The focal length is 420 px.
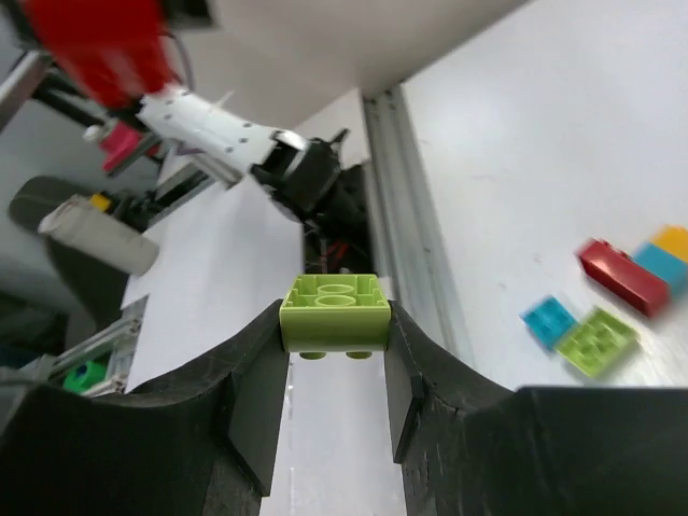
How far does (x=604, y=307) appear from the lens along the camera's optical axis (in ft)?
1.088

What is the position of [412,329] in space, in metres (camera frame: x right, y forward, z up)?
(0.018, 0.113, -0.019)

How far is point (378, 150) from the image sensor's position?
61.9cm

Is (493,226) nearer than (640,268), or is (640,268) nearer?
(640,268)

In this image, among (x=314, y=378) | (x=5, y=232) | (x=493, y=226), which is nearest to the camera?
(x=493, y=226)

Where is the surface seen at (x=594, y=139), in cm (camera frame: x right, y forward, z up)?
(24.9, 40.9, 11.8)

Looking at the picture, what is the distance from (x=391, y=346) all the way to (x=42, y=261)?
116.96 inches

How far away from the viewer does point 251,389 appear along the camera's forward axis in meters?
0.090

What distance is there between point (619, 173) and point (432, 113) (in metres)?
0.273

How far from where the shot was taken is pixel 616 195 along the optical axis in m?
0.369

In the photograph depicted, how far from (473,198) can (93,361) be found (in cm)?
74.0

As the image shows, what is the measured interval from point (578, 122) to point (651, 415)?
0.482m

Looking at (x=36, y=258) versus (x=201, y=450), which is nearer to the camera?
(x=201, y=450)

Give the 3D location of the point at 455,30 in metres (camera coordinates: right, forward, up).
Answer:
(0.175, 0.649, 0.355)

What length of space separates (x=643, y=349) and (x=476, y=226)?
192mm

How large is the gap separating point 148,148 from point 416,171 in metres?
1.068

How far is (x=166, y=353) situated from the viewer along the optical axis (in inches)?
26.76

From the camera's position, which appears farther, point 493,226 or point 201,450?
point 493,226

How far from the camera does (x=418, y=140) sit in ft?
1.877

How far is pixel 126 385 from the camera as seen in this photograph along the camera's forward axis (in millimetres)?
703

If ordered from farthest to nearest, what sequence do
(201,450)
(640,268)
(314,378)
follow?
(314,378), (640,268), (201,450)

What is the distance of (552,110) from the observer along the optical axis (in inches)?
18.07

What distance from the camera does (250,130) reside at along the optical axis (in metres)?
0.480
